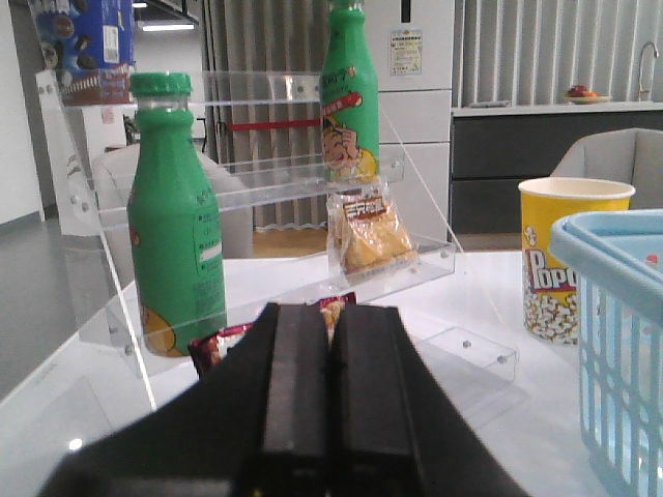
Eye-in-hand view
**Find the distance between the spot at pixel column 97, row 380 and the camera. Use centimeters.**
about 55.2 centimeters

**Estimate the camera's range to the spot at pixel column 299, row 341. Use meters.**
about 0.100 meters

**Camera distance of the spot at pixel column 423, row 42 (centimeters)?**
about 319.5 centimeters

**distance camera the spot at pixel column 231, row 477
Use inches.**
about 2.5 inches

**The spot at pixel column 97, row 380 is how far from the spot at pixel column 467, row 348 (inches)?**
about 16.2 inches

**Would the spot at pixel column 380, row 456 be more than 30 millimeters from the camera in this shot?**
yes

